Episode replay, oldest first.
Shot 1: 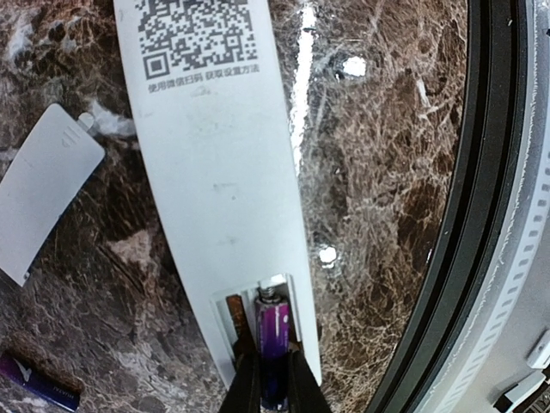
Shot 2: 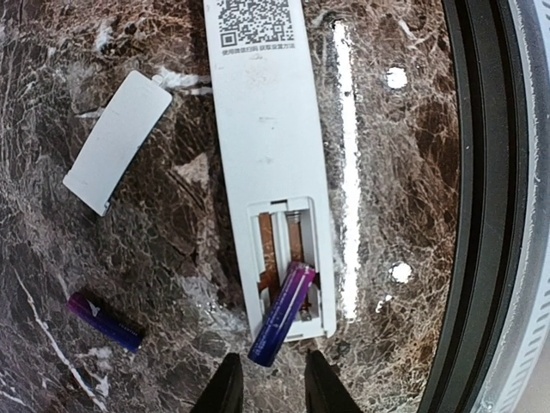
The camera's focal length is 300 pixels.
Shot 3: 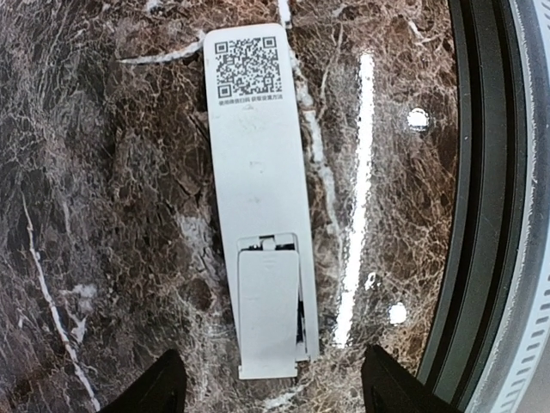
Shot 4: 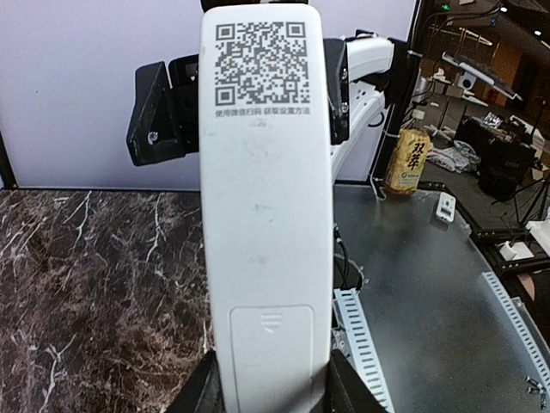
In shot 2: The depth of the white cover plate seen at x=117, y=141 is 11.2 centimetres.
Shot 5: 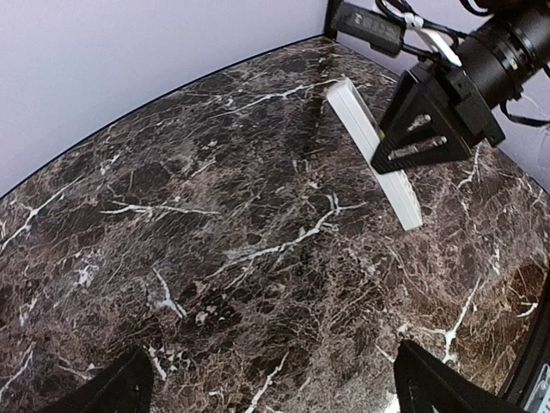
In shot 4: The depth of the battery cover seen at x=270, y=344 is 8.1 centimetres.
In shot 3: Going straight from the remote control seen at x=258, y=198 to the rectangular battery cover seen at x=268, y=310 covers 4.6 centimetres.
